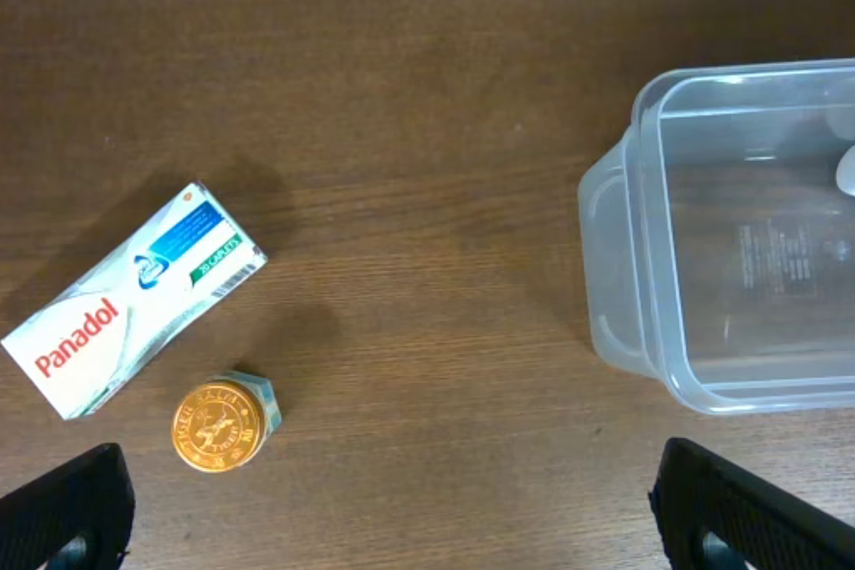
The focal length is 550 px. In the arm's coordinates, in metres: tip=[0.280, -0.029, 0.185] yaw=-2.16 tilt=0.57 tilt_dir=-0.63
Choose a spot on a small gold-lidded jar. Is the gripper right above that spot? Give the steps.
Small gold-lidded jar: pixel (226, 418)
Spot straight below the gripper: (386, 384)
Gap right in the image ≈ -0.069 m
Gap up in the image ≈ -0.011 m
Image right, in the arm's axes = (cos(yaw), sin(yaw)) = (cos(-2.16), sin(-2.16)) = (-0.556, -0.831)
Image up, in the arm's axes = (-sin(yaw), cos(yaw)) = (0.831, -0.556)
Move = gap right · image right + gap up · image up = -0.069 · (-0.556, -0.831) + (-0.011) · (0.831, -0.556) = (0.029, 0.063) m
Goal = tip + move = (0.280, -0.029) + (0.029, 0.063) = (0.309, 0.034) m
Length of the move = √(0.029² + 0.063²) = 0.069 m
Lined up (within 0.02 m)? 0.069 ≥ 0.02, so no
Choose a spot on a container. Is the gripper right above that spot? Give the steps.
Container: pixel (758, 274)
Spot straight below the gripper: (386, 384)
Gap right in the image ≈ 0.209 m
Gap up in the image ≈ 0.063 m
Image right, in the arm's axes = (cos(yaw), sin(yaw)) = (cos(-2.16), sin(-2.16)) = (-0.556, -0.831)
Image up, in the arm's axes = (-sin(yaw), cos(yaw)) = (0.831, -0.556)
Move = gap right · image right + gap up · image up = 0.209 · (-0.556, -0.831) + 0.063 · (0.831, -0.556) = (-0.064, -0.209) m
Goal = tip + move = (0.280, -0.029) + (-0.064, -0.209) = (0.216, -0.238) m
Length of the move = √((-0.064)² + (-0.209)²) = 0.219 m
Lined up (within 0.02 m)? 0.219 ≥ 0.02, so no
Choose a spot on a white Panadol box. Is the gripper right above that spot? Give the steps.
White Panadol box: pixel (92, 336)
Spot straight below the gripper: (386, 384)
Gap right in the image ≈ -0.139 m
Gap up in the image ≈ 0.023 m
Image right, in the arm's axes = (cos(yaw), sin(yaw)) = (cos(-2.16), sin(-2.16)) = (-0.556, -0.831)
Image up, in the arm's axes = (-sin(yaw), cos(yaw)) = (0.831, -0.556)
Move = gap right · image right + gap up · image up = -0.139 · (-0.556, -0.831) + 0.023 · (0.831, -0.556) = (0.096, 0.103) m
Goal = tip + move = (0.280, -0.029) + (0.096, 0.103) = (0.376, 0.074) m
Length of the move = √(0.096² + 0.103²) = 0.141 m
Lined up (within 0.02 m)? 0.141 ≥ 0.02, so no
